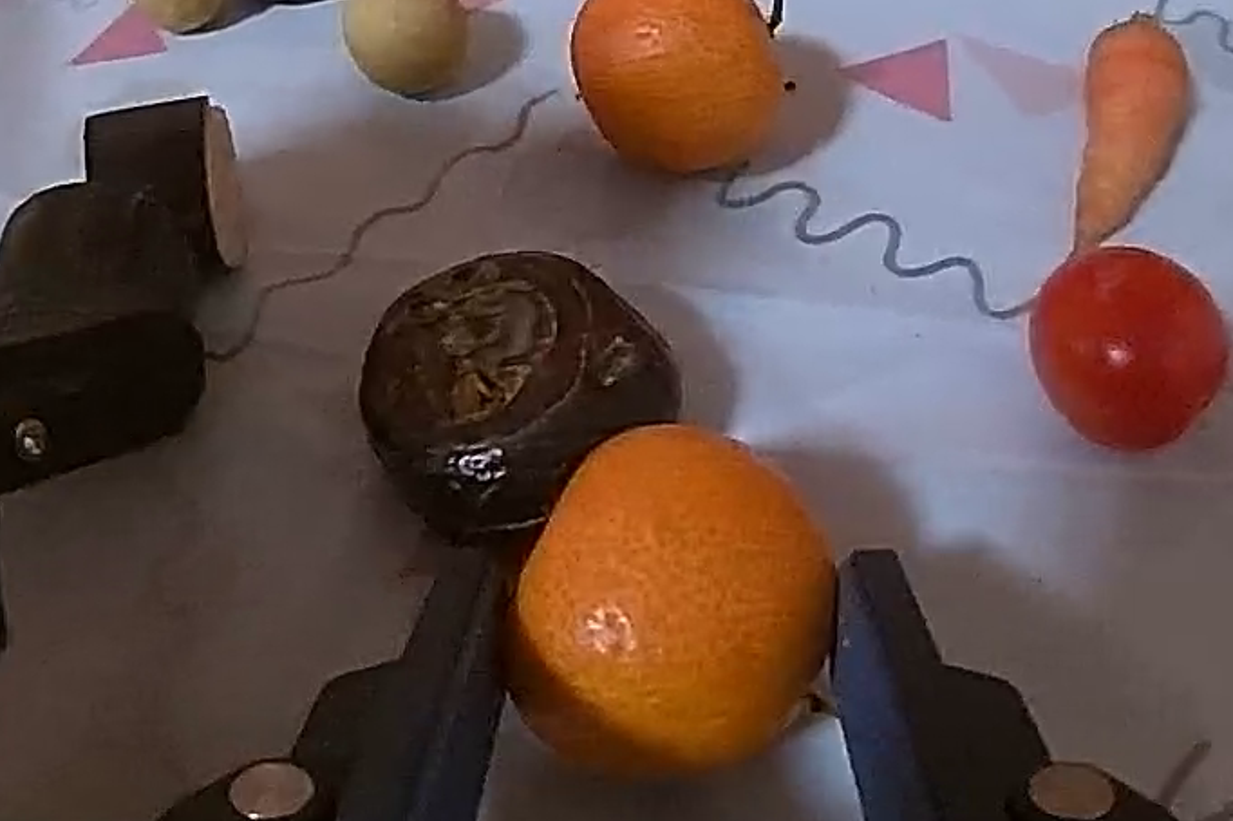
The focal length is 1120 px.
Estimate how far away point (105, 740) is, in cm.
12.5
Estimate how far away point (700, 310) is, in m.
0.178
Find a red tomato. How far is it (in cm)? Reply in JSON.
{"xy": [1127, 330], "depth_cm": 14.5}
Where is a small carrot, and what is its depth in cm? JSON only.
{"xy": [1138, 85], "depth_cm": 19.4}
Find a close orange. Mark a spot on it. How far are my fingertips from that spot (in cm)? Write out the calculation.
Where the fingertips would meet: pixel (673, 591), depth ≈ 12.9 cm
Close orange: pixel (675, 583), depth ≈ 10.6 cm
Ahead = object depth - fingertip depth = 10.6 - 12.9 = -2.3 cm
Right of the fingertips ≈ 0.0 cm
Down from the fingertips ≈ -0.7 cm
Distance = √(ahead² + right² + down²) = √((-2.3)² + 0.0² + (-0.7)²) = 2.4 cm
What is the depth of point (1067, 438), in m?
0.156
